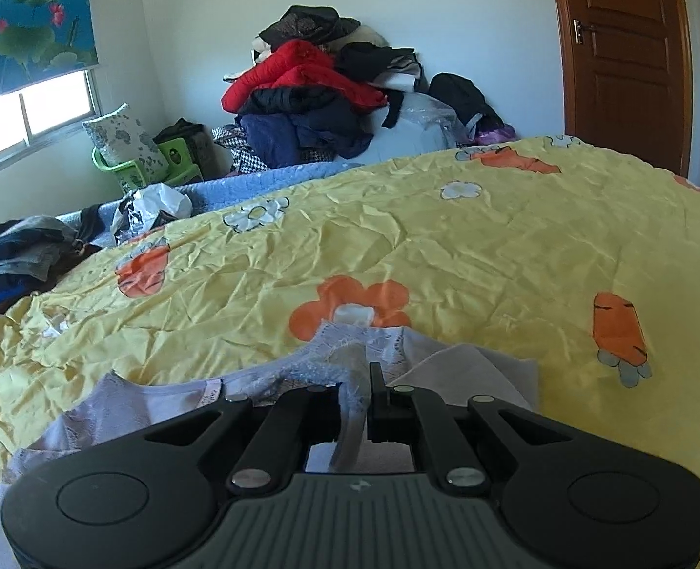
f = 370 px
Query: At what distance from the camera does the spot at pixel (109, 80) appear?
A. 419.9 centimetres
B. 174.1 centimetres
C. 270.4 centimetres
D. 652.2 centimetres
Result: B
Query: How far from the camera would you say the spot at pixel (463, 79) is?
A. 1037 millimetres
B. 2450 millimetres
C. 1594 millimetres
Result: C
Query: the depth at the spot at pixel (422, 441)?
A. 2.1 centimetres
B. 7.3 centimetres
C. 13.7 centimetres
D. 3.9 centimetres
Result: B
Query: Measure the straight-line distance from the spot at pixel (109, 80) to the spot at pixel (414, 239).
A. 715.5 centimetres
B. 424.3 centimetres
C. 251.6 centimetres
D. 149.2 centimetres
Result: C
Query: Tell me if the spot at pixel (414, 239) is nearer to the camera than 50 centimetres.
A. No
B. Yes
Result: B
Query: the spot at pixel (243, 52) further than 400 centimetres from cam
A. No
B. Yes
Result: A
